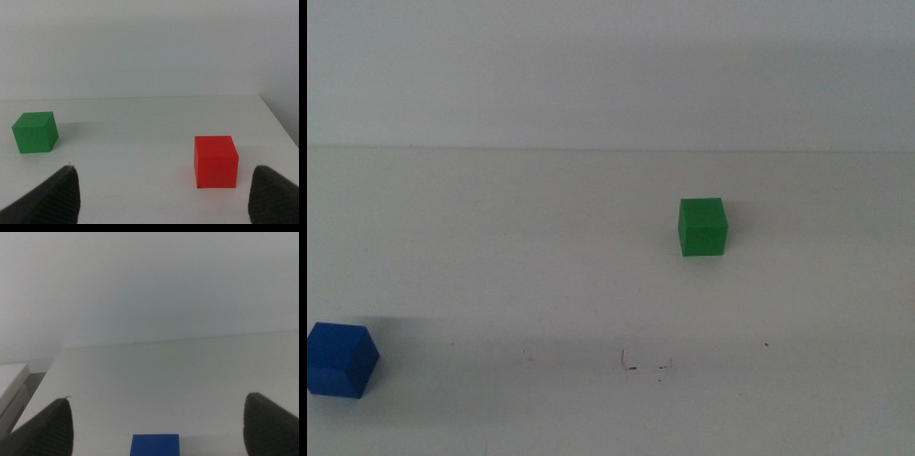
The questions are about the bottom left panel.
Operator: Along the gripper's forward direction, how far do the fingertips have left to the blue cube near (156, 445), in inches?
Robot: 5.3
